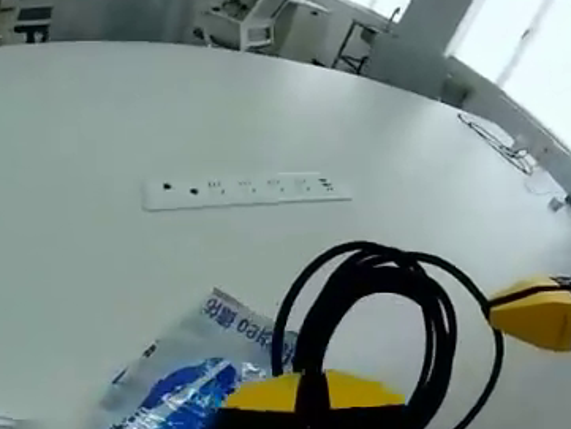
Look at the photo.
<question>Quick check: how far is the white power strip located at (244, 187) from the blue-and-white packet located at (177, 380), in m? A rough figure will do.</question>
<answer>0.26 metres</answer>
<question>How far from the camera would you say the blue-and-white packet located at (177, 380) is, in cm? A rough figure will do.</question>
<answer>22 centimetres</answer>
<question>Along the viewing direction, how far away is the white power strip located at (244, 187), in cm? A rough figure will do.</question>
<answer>43 centimetres</answer>
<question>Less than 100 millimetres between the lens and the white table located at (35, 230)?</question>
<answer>No</answer>
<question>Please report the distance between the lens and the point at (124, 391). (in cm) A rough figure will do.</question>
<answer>19 centimetres</answer>
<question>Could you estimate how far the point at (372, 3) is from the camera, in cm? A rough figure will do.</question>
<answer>303 centimetres</answer>
